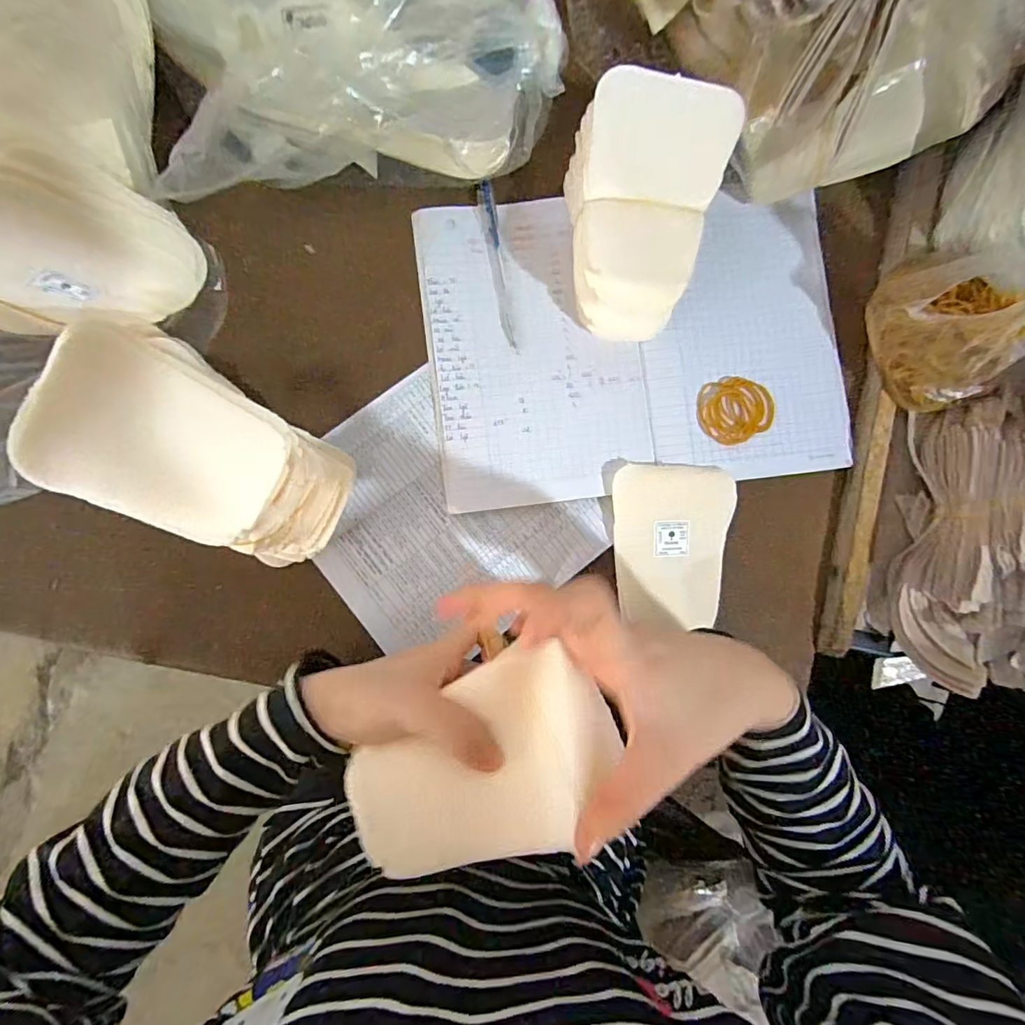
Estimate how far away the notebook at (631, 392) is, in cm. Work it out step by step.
Endpoints: (430, 362), (832, 316)
Physical span ~ 33.6 cm
Span in pixels = sqrt((832 - 430)**2 + (362 - 316)**2) = 405 px
Focal length ~ 500 px
Distance from the camera = focal length * physical span / span in pixels = 500 * 33.6 / 405 = 41.5 cm
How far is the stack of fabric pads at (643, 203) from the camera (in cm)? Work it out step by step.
Endpoints: (681, 76), (592, 334)
Physical span ~ 20.3 cm
Span in pixels = sqrt((681 - 592)**2 + (334 - 76)**2) = 273 px
Distance from the camera = focal length * physical span / span in pixels = 500 * 20.3 / 273 = 37.2 cm
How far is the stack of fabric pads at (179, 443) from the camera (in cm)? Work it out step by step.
Endpoints: (32, 387), (350, 496)
Physical span ~ 22.8 cm
Span in pixels = sqrt((350 - 32)**2 + (496 - 387)**2) = 336 px
Distance from the camera = focal length * physical span / span in pixels = 500 * 22.8 / 336 = 33.9 cm
